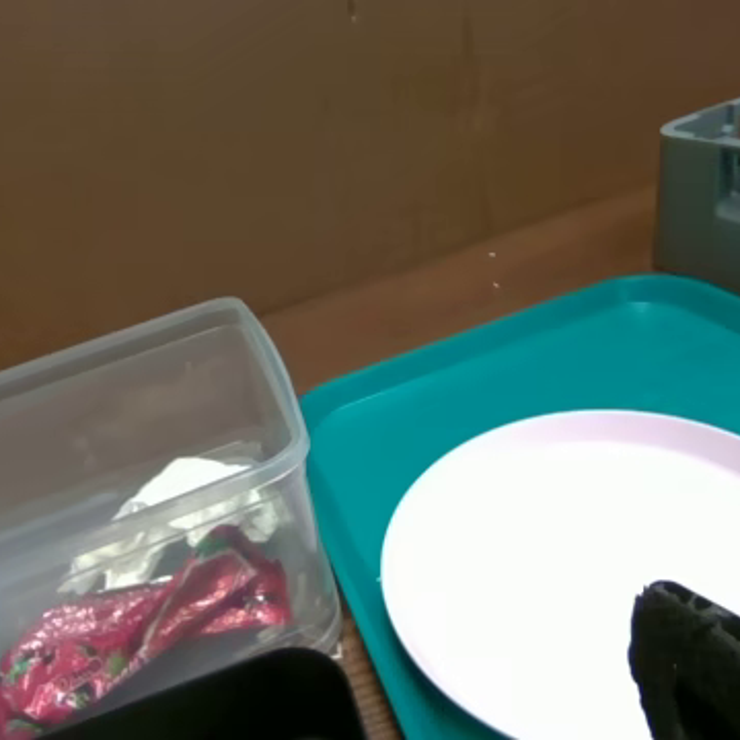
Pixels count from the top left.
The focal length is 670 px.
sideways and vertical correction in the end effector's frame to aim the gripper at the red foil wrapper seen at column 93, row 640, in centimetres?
9.7 cm to the left, 16.2 cm down.
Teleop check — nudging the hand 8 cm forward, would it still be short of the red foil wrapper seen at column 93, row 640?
Yes.
